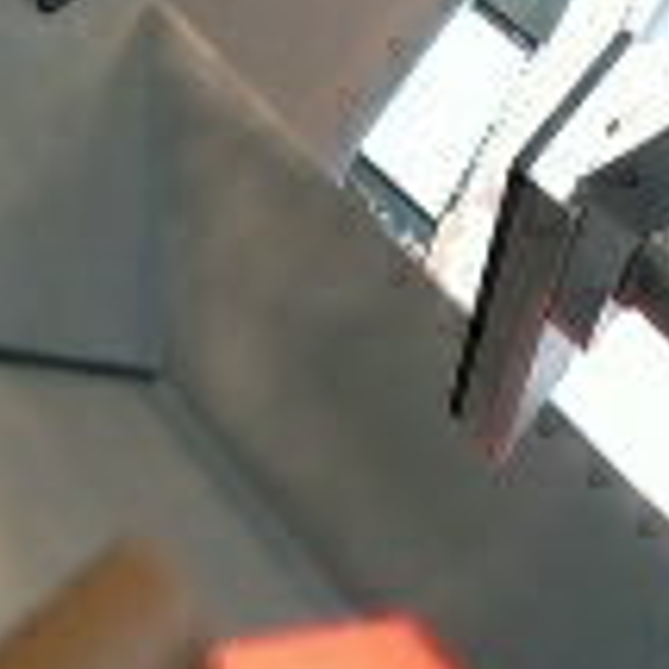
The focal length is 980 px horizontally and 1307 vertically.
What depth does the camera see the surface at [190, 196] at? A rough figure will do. ~66 centimeters
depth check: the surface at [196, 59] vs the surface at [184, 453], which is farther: The surface at [196, 59]
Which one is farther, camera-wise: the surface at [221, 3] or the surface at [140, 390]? The surface at [221, 3]
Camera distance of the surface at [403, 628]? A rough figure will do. ~46 centimeters
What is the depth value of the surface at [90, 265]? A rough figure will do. ~58 centimeters
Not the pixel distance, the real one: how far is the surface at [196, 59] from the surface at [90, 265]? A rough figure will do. ~16 centimeters
